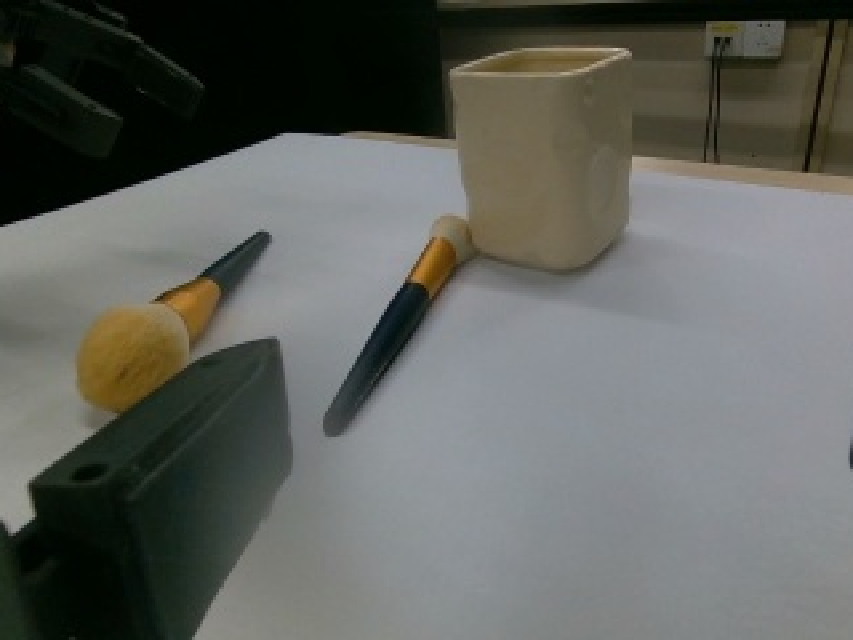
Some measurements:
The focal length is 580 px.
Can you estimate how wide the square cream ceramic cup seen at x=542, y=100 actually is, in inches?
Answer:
Around 3.8 in, I'd say.
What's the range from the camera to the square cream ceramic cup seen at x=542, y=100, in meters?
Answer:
0.276 m or so.
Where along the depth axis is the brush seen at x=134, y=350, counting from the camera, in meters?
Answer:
Maybe 0.245 m.
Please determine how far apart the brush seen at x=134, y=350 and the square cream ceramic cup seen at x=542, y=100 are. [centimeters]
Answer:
Approximately 21.3 cm.
